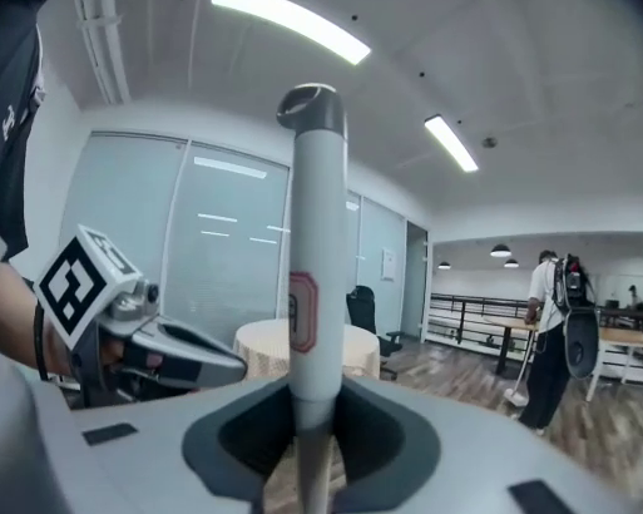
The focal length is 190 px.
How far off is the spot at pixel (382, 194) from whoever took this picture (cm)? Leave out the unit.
278
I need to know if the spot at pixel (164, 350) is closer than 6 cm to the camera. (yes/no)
No.
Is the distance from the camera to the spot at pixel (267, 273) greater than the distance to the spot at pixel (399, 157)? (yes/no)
No.
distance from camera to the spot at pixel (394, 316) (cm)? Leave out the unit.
281
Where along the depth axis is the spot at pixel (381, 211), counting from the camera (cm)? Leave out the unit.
274
